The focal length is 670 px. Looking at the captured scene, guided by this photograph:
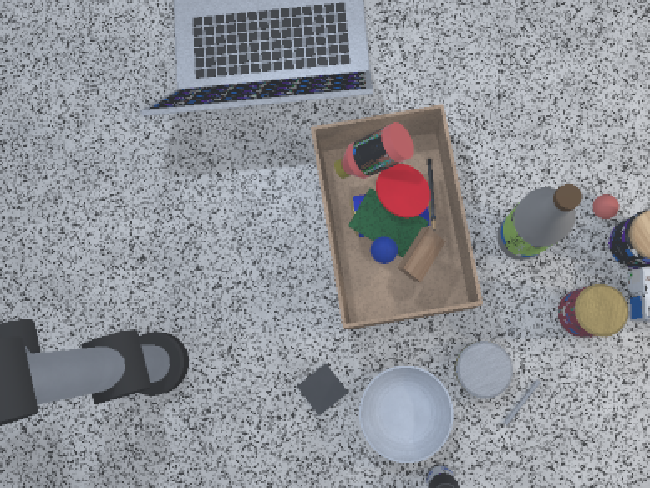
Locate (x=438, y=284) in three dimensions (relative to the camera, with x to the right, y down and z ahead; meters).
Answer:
(0.181, 0.065, 1.059)

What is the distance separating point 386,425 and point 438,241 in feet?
0.972

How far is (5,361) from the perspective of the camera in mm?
687

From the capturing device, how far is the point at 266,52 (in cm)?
113.5

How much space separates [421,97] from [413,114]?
0.132 m

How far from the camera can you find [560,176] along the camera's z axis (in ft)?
3.503

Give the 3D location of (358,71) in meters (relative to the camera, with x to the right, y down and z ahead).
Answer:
(0.056, -0.290, 1.115)

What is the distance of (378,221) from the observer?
99.2cm

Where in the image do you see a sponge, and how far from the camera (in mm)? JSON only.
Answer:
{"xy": [385, 223], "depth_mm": 992}

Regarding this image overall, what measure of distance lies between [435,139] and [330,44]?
24.2 centimetres

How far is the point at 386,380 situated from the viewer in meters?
1.033

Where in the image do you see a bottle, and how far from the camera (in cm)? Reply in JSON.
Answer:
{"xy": [376, 152], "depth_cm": 93.8}

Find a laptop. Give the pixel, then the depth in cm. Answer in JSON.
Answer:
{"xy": [268, 35], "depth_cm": 113.9}

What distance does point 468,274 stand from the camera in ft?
3.258

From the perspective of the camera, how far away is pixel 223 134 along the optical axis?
3.722 feet

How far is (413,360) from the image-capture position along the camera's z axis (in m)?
1.049

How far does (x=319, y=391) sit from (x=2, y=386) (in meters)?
0.492
